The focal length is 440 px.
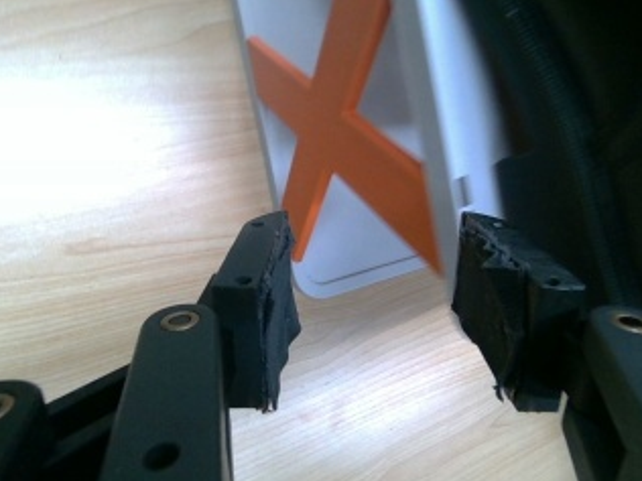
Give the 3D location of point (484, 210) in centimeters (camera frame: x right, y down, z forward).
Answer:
(5.6, -1.0, 15.0)

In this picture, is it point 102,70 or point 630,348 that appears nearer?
point 630,348

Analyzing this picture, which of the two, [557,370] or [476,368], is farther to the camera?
[476,368]

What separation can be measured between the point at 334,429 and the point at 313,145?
8.20 inches

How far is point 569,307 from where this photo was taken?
0.075 metres

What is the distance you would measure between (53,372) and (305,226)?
16.2cm

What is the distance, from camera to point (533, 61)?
13.4cm

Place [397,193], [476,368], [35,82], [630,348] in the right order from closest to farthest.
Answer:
[630,348] → [397,193] → [35,82] → [476,368]

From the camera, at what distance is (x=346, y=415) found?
1.061 ft

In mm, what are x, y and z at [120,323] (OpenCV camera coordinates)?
(-117, 49, 259)

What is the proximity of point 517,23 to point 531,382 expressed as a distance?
0.109 m

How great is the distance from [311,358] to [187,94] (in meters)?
0.193

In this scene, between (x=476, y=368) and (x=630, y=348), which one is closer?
(x=630, y=348)

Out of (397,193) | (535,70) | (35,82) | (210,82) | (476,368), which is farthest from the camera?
(476,368)

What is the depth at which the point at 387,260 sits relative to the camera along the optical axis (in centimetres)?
32.5

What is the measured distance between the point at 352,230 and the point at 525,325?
236mm

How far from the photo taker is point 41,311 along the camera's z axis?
244 mm

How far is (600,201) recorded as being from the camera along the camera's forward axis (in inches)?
5.33

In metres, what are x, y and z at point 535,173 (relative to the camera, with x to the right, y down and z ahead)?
(0.071, -0.022, 0.145)

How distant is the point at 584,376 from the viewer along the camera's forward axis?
0.071 metres

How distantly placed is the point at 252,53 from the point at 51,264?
16.9cm

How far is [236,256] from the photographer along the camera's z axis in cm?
8.7

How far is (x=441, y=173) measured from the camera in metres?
0.147
